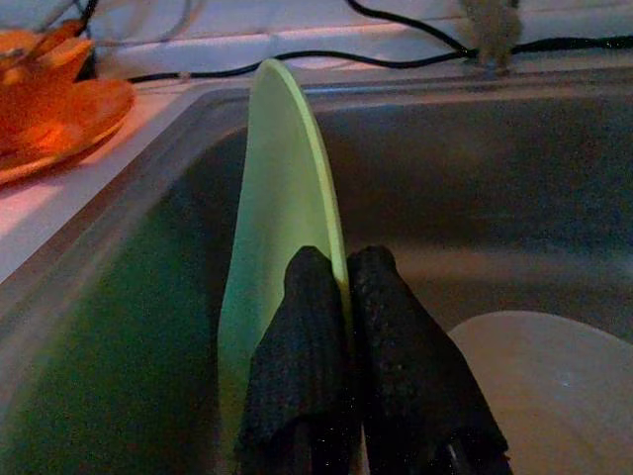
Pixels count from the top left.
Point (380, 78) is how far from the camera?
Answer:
36.8 cm
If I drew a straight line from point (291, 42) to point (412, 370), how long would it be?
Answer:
39.7 cm
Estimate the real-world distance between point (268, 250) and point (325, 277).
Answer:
11.2 cm
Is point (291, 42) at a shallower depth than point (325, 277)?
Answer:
no
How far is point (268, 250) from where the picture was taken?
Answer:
19.1 cm
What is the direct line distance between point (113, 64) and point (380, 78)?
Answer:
28.1 cm
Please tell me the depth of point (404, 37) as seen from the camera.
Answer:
37.0 cm
